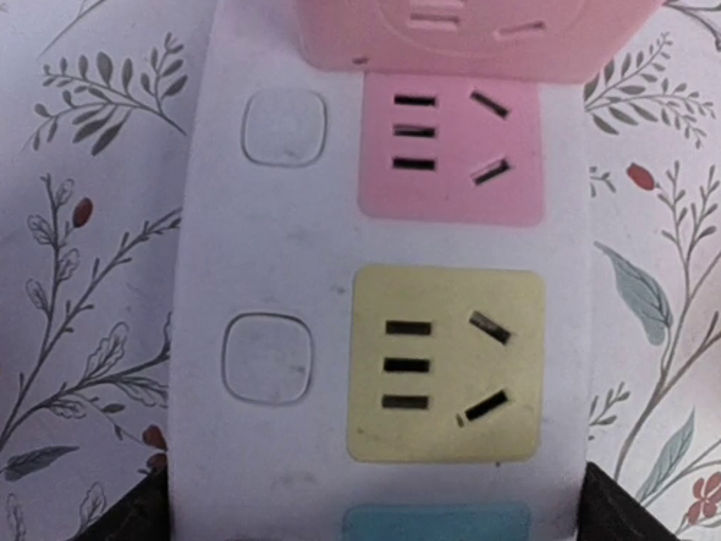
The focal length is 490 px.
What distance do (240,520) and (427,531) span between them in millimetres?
33

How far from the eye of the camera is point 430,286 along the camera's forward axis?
0.270 feet

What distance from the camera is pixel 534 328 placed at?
82mm

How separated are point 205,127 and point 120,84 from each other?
56mm

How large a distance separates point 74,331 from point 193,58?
0.259 feet

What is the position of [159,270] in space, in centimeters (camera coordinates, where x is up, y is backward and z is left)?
(0.0, -11.3, 4.9)

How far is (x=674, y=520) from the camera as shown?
4.16 inches

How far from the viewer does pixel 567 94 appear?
3.40 inches

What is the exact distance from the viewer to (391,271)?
0.271 ft

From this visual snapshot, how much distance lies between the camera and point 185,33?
0.121 metres

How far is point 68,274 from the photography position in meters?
0.113

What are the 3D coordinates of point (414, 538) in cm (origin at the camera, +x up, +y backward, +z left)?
(-4.7, -7.7, -0.9)

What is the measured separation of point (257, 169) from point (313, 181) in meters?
0.010

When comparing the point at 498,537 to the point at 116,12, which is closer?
the point at 498,537

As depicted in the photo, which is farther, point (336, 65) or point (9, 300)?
point (9, 300)

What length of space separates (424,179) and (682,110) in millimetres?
96

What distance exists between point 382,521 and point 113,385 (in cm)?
7.4

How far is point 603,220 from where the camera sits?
0.377 ft

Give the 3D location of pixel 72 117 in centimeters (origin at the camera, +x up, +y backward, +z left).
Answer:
(4.2, -11.8, 8.2)

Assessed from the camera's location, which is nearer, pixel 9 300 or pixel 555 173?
pixel 555 173

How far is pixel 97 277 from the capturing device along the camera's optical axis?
0.113 meters
